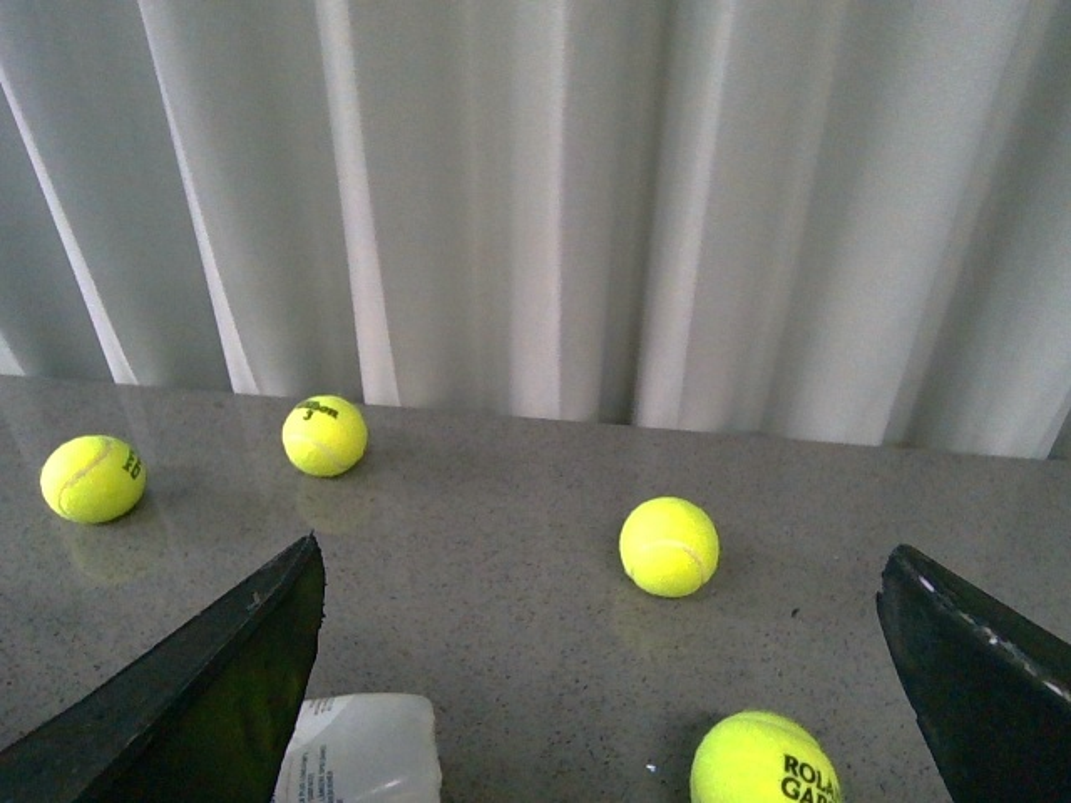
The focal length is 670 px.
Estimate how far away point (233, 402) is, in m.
0.687
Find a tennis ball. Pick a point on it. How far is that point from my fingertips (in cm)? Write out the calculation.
Where the fingertips would meet: pixel (588, 559), depth ≈ 10.0 cm
Tennis ball: pixel (671, 547), depth ≈ 44.1 cm
Forward = object depth − fingertip depth = 44.1 − 10.0 = 34.1 cm
Right of the fingertips ≈ 8.2 cm
Down from the fingertips ≈ 6.9 cm
Total distance = √(forward² + right² + down²) = √(34.1² + 8.2² + 6.9²) = 35.7 cm
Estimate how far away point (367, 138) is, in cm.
53.5
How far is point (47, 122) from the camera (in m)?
0.560
